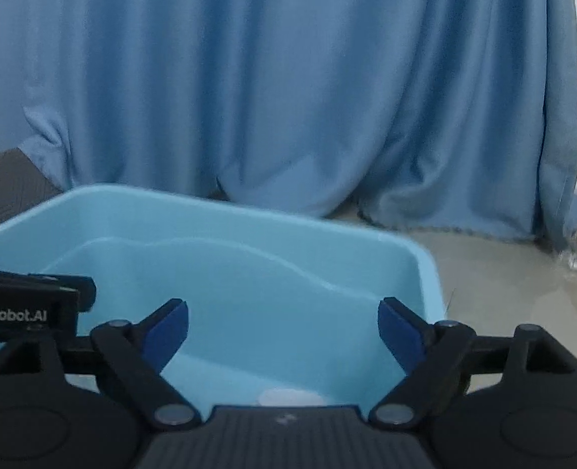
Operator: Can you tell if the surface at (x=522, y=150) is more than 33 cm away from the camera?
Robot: Yes
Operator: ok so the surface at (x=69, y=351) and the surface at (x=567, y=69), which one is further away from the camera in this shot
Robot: I'd go with the surface at (x=567, y=69).
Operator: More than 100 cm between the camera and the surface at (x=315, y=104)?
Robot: No
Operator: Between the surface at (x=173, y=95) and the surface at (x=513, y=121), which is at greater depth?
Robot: The surface at (x=173, y=95) is further.
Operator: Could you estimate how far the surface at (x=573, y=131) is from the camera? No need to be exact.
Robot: Approximately 57 cm.
